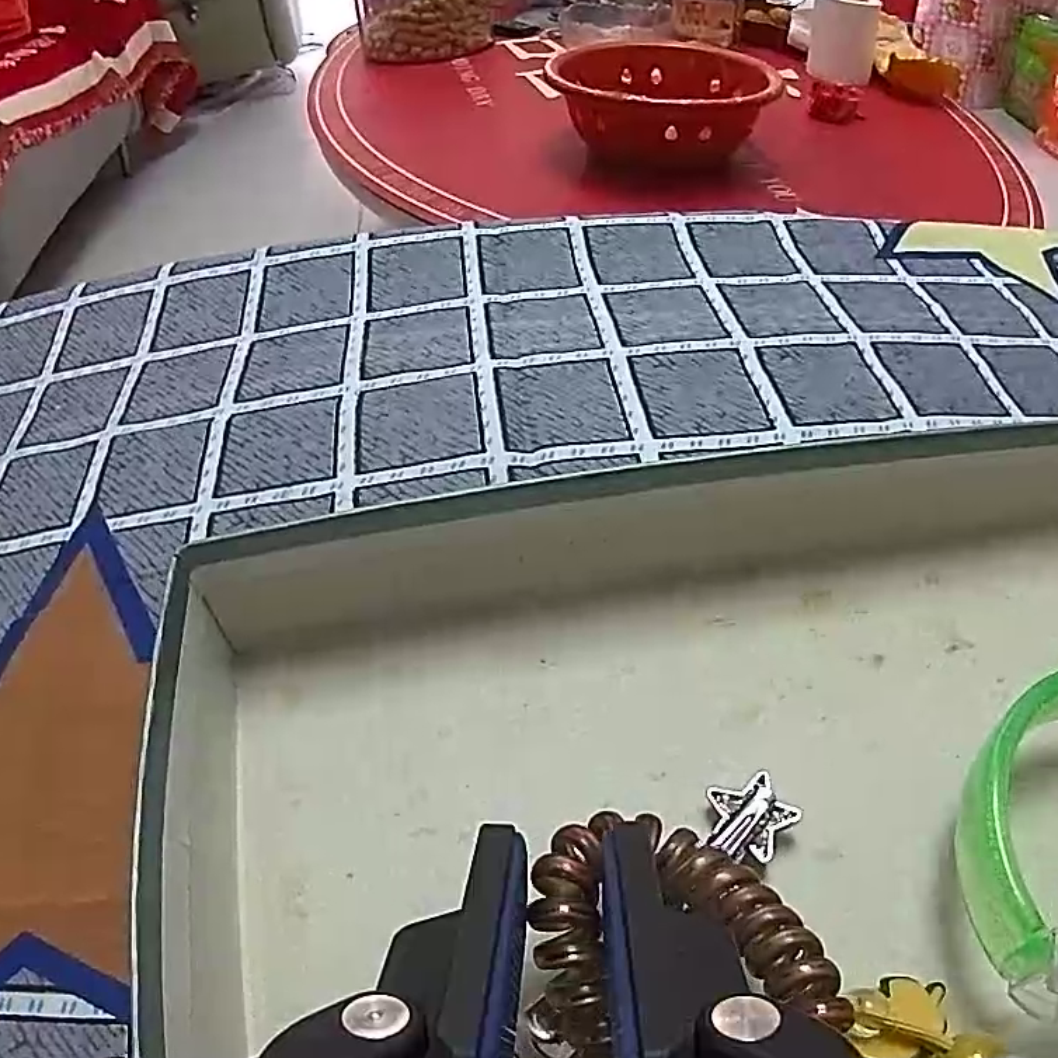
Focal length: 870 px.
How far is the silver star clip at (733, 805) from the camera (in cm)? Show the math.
Actual size ~ 1.6 cm
Endpoints: (708, 788), (779, 838)
Apparent size = sqrt((779 - 708)**2 + (838 - 788)**2) = 87 px
Distance from the camera = focal length * actual size / apparent size = 870 * 1.6 / 87 = 16.0 cm
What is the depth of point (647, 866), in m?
0.109
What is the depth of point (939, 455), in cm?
17.5
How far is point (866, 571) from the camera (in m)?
0.189
